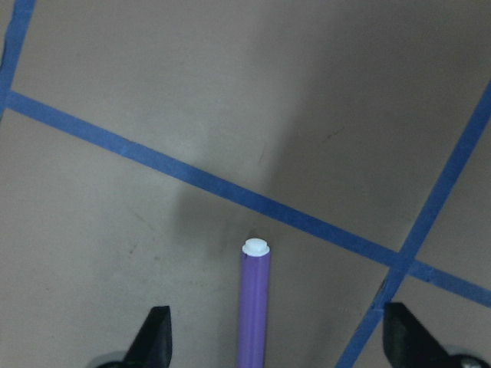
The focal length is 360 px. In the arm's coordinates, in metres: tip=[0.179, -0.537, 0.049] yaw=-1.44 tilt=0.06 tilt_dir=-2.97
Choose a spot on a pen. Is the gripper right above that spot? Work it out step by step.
Pen: pixel (253, 307)
Going straight down, the gripper lands at: (269, 274)
Offset right in the picture ≈ -0.010 m
Offset up in the picture ≈ -0.021 m
Picture right, in the arm's axes = (cos(yaw), sin(yaw)) = (cos(-1.44), sin(-1.44)) = (0.130, -0.991)
Picture up, in the arm's axes = (-sin(yaw), cos(yaw)) = (0.991, 0.130)
Move = offset right × picture right + offset up × picture up = -0.010 × (0.130, -0.991) + (-0.021) × (0.991, 0.130) = (-0.022, 0.007) m
Target = tip + move = (0.179, -0.537) + (-0.022, 0.007) = (0.157, -0.530) m
Length of the move = √((-0.022)² + 0.007²) = 0.023 m
Lined up (within 0.02 m)? 0.023 ≥ 0.02, so no
